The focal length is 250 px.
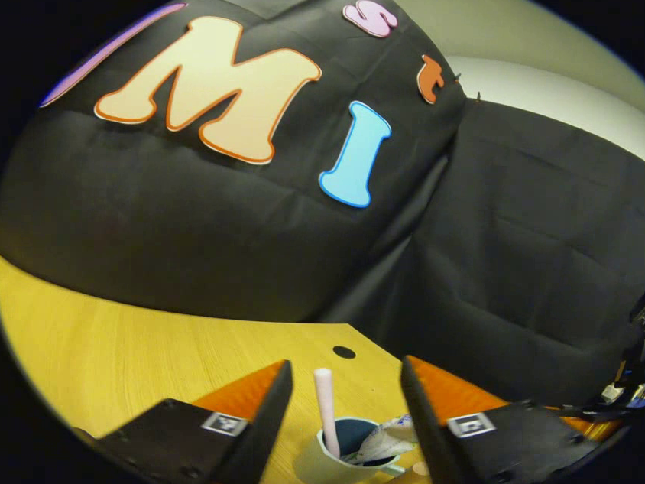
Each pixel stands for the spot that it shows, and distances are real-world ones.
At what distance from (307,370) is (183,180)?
0.46m

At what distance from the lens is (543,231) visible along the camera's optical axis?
1.653 ft

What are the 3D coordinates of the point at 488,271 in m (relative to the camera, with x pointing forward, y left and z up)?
(0.598, -0.488, -0.091)

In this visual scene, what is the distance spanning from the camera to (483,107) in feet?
2.32

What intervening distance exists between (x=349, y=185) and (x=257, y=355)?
0.47m

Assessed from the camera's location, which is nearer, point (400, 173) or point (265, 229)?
point (265, 229)

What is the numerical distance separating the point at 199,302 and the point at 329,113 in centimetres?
53.3

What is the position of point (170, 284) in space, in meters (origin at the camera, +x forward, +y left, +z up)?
(0.410, 0.304, -0.086)

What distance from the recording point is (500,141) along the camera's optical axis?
64.4 cm

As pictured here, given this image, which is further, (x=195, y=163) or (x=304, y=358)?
(x=304, y=358)

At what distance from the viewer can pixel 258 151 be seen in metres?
0.42

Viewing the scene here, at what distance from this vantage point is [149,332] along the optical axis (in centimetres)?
33.1

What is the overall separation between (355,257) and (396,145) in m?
0.38

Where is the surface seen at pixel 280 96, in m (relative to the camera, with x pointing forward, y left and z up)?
(0.390, 0.089, 0.317)

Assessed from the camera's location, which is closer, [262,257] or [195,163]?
[195,163]

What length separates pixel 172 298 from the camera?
0.42m

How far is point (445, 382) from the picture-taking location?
0.09 m

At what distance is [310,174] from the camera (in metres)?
0.50

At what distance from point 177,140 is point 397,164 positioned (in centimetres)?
55.4

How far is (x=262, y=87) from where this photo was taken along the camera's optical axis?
361 millimetres

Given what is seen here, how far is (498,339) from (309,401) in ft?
1.86
